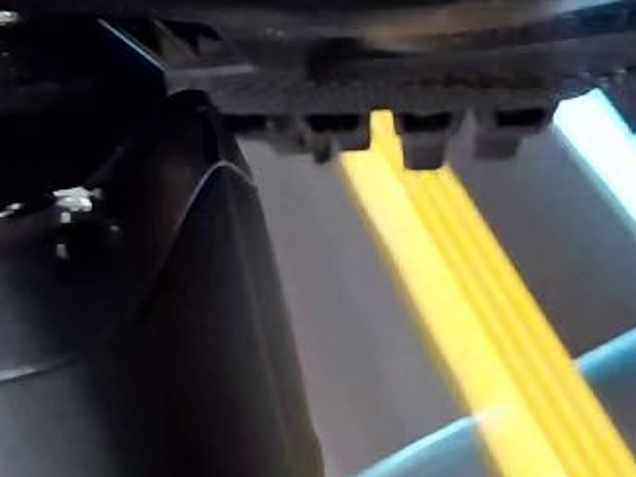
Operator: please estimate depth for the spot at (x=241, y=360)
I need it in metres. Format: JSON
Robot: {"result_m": 0.069}
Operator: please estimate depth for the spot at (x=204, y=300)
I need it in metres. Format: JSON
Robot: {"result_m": 0.063}
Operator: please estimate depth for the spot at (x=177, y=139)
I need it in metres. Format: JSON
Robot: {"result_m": 0.064}
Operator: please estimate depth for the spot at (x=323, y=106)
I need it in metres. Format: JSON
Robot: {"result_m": 0.081}
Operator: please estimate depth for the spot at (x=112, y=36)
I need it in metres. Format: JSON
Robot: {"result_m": 0.066}
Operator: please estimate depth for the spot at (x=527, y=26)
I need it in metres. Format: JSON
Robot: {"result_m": 0.064}
